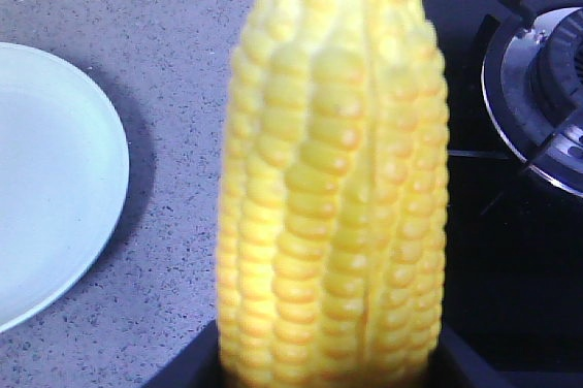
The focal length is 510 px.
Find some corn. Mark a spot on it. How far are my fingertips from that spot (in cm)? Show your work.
Where the fingertips would meet: at (331, 357), depth ~ 12.0 cm
Corn: at (333, 183), depth ~ 8.3 cm
Forward = object depth - fingertip depth = 8.3 - 12.0 = -3.7 cm
Right of the fingertips ~ 0.0 cm
Down from the fingertips ~ -3.8 cm
Straight-line distance = sqrt(forward**2 + right**2 + down**2) = sqrt((-3.7)**2 + 0.0**2 + (-3.8)**2) = 5.3 cm
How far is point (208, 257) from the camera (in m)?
0.314
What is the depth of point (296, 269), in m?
0.086
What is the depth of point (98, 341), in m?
0.292
